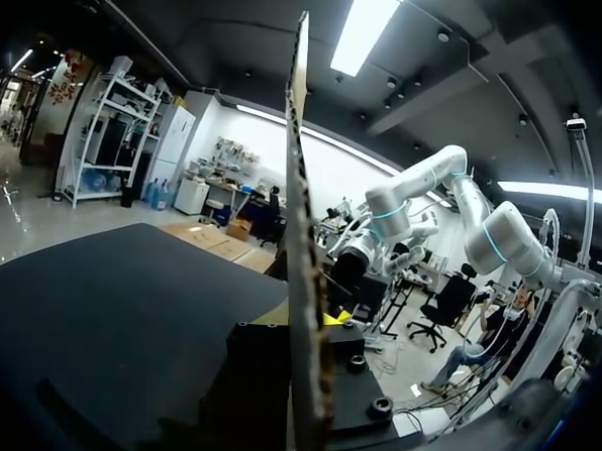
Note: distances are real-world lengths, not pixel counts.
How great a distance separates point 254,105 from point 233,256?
4173mm

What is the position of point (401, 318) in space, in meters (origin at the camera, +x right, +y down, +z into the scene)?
(1.569, 1.439, 2.829)

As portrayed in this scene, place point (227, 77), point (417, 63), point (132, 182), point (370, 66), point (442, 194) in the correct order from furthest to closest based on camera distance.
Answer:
point (442, 194)
point (227, 77)
point (132, 182)
point (370, 66)
point (417, 63)

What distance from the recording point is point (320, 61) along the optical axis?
2.765 metres

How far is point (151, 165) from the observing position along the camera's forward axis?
10.177ft

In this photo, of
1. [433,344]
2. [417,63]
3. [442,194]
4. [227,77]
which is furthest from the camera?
[442,194]

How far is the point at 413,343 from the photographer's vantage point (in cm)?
209.4

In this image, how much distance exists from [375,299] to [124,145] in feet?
12.361

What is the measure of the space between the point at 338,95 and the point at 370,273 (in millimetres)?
3846

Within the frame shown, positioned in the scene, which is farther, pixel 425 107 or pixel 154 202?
pixel 154 202

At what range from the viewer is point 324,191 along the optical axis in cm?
496.0

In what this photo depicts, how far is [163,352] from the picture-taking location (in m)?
0.241

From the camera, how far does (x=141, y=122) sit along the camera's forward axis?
2.518 meters

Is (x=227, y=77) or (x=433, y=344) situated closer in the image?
(x=433, y=344)

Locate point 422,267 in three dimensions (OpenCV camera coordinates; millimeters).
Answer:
(3229, 1117, 4923)

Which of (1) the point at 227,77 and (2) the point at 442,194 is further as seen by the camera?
(2) the point at 442,194

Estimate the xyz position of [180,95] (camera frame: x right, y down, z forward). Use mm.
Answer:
(-2884, -3156, 3826)

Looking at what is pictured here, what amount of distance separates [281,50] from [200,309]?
13.004 feet

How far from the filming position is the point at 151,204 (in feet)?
10.158

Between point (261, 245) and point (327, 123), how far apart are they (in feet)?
9.742

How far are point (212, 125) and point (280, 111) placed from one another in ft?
5.943

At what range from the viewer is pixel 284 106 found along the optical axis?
165.50 inches

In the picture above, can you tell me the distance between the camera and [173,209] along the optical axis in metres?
3.563
